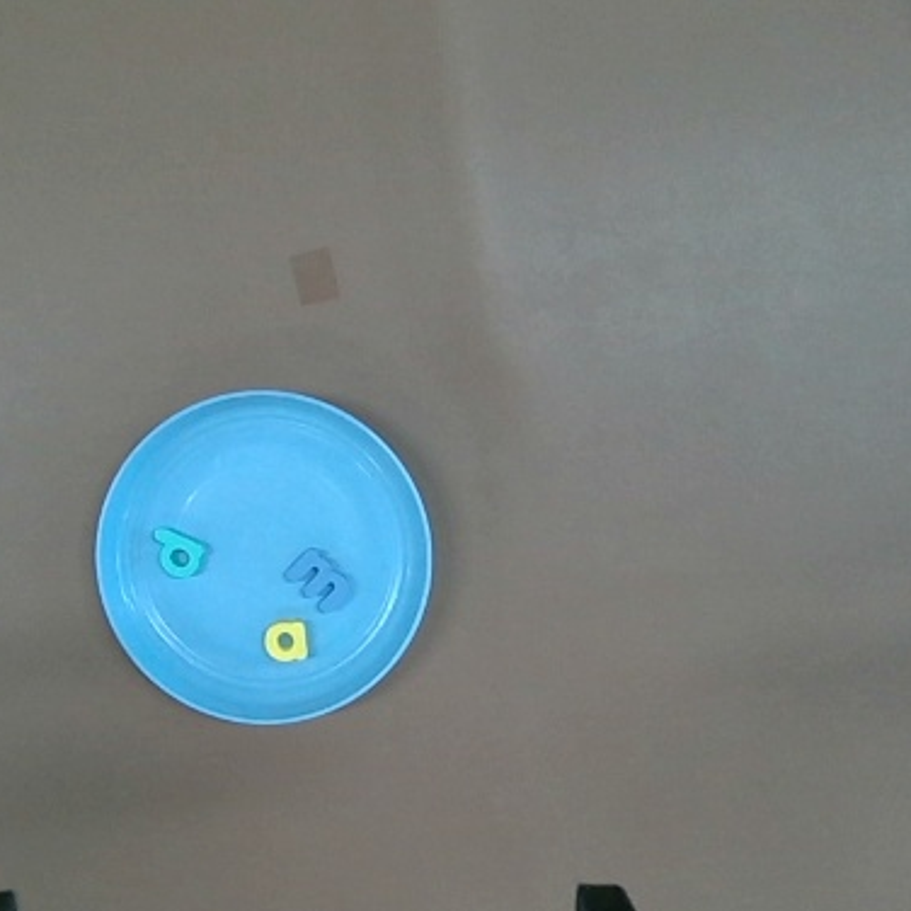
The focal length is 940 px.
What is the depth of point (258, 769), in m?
0.594
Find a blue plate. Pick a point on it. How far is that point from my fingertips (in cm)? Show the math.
Where the fingertips would meet: at (302, 905), depth: about 16.4 cm
Blue plate: at (265, 553), depth: about 57.3 cm
Forward = object depth - fingertip depth = 57.3 - 16.4 = 40.9 cm
Right of the fingertips: about -4.8 cm
Down from the fingertips: about -6.1 cm
Total distance = sqrt(forward^2 + right^2 + down^2) = sqrt(40.9^2 + (-4.8)^2 + (-6.1)^2) = 41.6 cm
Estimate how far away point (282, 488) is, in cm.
56.8
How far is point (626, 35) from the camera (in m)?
0.536
